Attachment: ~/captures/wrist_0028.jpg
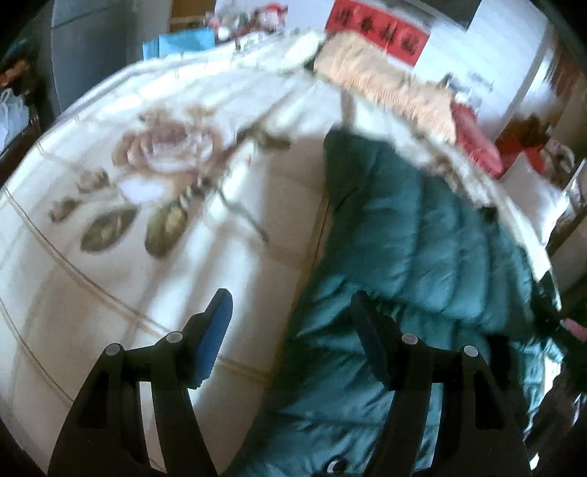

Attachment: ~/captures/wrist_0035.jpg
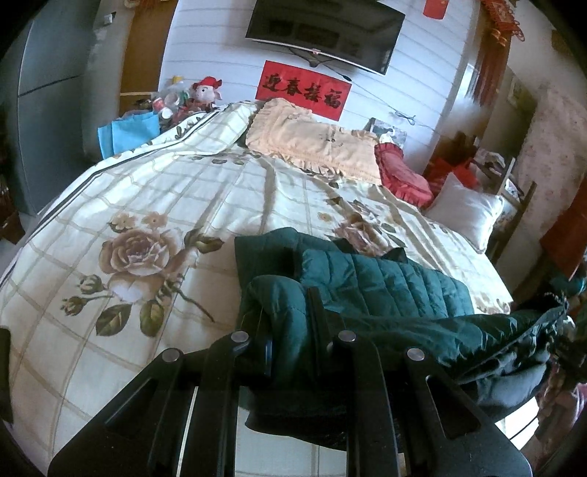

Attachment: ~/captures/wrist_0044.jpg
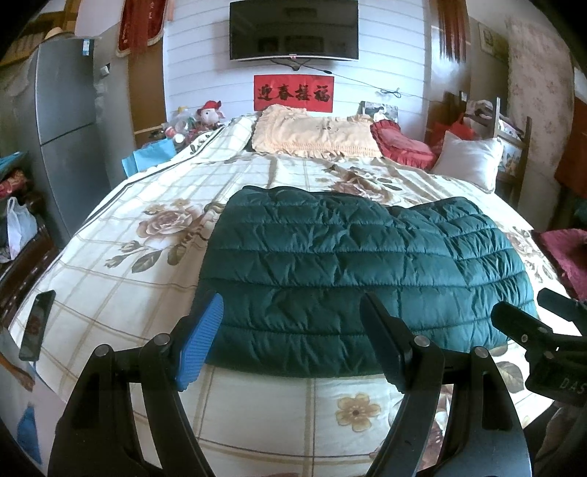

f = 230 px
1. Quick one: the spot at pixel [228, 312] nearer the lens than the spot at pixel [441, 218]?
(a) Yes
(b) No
(a)
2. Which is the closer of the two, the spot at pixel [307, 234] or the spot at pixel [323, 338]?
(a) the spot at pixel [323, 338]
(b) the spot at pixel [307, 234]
(a)
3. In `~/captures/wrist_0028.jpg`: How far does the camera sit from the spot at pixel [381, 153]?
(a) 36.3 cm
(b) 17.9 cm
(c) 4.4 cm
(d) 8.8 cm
(b)
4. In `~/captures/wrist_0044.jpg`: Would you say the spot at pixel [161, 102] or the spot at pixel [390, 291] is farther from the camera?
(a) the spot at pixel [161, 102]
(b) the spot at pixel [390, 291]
(a)
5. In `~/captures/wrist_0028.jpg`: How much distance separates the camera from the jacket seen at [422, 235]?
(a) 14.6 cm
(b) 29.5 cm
(a)
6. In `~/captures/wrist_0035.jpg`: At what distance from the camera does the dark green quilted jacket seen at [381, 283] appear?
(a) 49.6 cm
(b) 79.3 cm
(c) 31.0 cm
(c)
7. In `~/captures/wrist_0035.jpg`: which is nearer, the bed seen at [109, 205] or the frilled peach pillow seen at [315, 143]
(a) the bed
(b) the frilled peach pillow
(a)
